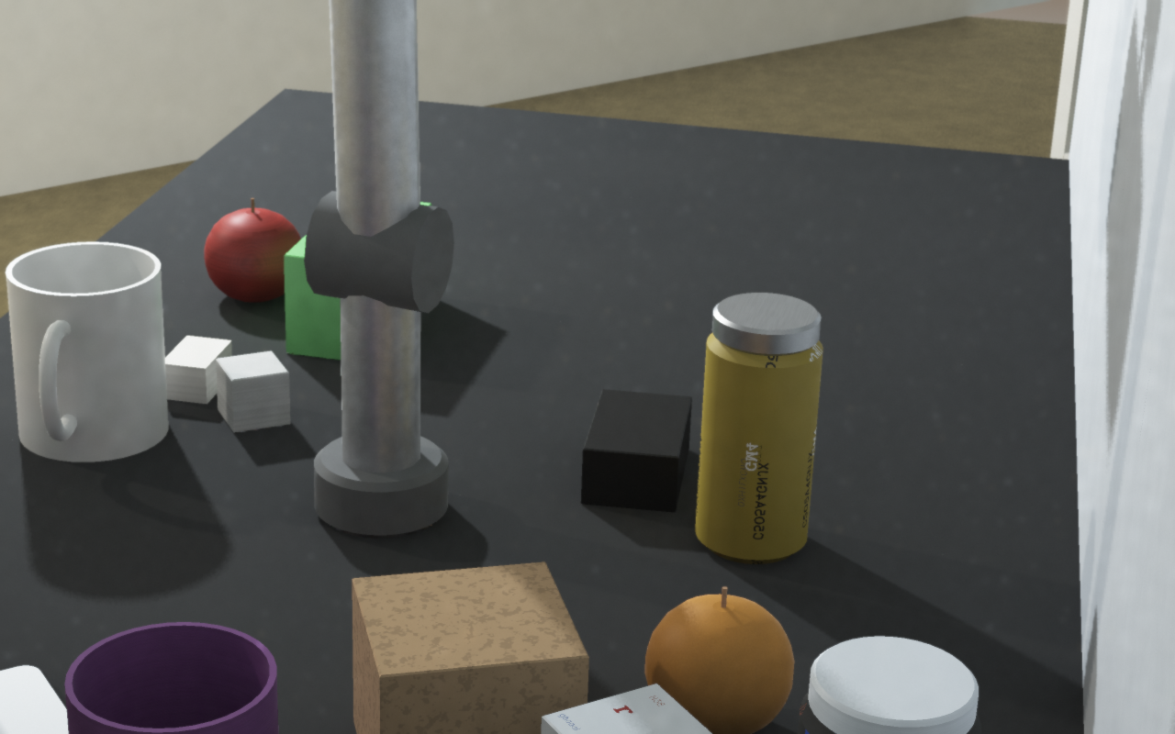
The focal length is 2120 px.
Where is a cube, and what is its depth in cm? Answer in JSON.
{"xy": [252, 392], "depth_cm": 130.6}
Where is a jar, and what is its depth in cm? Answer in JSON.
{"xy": [758, 428], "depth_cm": 114.0}
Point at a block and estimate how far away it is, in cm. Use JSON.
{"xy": [195, 369], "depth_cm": 134.3}
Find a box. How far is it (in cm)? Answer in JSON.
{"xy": [464, 651], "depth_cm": 93.1}
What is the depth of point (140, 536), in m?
1.186
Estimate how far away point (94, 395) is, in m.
1.253
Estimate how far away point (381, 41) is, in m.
1.087
